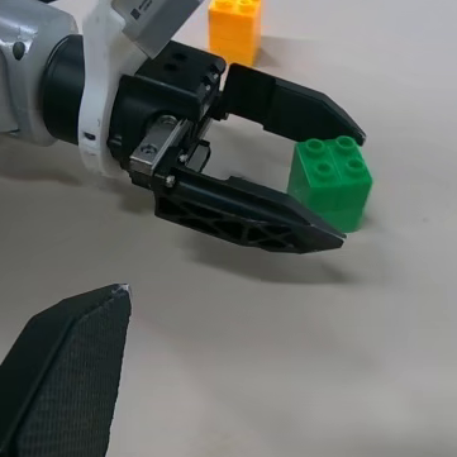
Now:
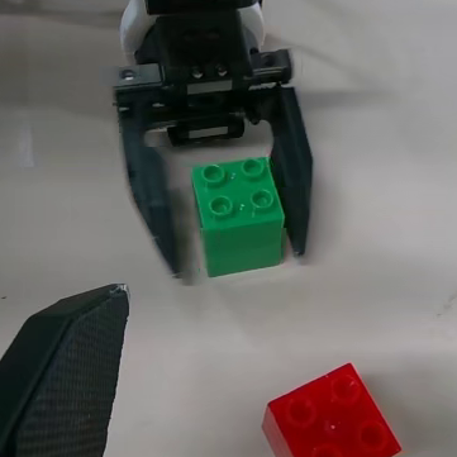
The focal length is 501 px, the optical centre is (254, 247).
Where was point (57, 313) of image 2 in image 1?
on the gripper
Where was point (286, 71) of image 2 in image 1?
moved
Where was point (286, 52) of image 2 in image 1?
moved
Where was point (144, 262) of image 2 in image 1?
out of view
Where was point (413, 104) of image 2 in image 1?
[412, 291]
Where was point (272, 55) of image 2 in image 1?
moved
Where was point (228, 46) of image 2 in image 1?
moved
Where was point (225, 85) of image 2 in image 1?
moved
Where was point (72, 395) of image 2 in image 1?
on the gripper
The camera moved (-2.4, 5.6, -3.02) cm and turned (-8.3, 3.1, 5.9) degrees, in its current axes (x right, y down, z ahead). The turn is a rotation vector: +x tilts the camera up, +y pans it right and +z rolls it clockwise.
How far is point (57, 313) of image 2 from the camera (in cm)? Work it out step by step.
In image 1: it moves with the camera, so can't triangulate
Estimated depth ≈ 7.8 cm
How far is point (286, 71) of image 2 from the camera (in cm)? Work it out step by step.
In image 1: it moved, so can't triangulate
Estimated depth ≈ 21.4 cm
